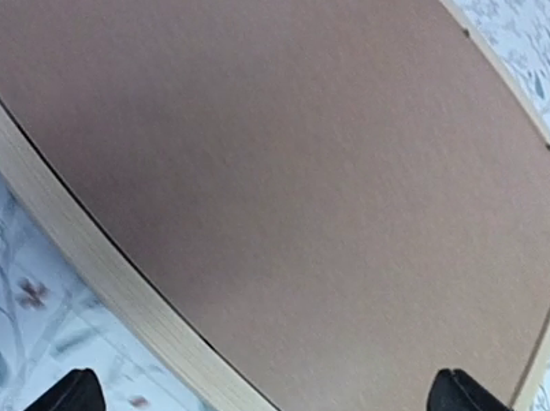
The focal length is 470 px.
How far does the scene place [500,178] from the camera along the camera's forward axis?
1.064 ft

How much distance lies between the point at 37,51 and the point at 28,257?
100 millimetres

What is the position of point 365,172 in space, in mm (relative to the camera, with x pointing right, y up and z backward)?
(53, 19, -267)

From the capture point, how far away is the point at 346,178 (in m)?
0.260

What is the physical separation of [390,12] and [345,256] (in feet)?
0.620

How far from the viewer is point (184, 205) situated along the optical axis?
0.706 feet

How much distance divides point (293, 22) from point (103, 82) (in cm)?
12.6

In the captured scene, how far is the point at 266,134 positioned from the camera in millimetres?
244

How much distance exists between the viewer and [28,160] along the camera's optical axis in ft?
0.613

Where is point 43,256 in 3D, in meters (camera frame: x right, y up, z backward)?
(-0.105, -0.025, -0.195)

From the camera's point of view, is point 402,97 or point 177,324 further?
point 402,97

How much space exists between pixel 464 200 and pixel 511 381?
132 millimetres

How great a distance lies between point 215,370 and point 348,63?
0.650ft

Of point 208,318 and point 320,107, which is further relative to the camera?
point 320,107

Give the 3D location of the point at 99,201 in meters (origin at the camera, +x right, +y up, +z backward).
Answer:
(-0.078, 0.001, -0.198)

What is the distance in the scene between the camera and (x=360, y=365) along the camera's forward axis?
0.767ft

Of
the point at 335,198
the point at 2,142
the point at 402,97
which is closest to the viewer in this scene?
the point at 2,142

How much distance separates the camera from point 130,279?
196mm

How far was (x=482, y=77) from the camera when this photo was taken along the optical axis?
34.9 cm

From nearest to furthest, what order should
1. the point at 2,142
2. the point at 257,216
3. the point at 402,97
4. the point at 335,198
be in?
the point at 2,142 < the point at 257,216 < the point at 335,198 < the point at 402,97

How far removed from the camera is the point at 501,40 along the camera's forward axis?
406 mm

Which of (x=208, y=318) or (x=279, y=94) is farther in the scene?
(x=279, y=94)

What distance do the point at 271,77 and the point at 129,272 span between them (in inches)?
5.23
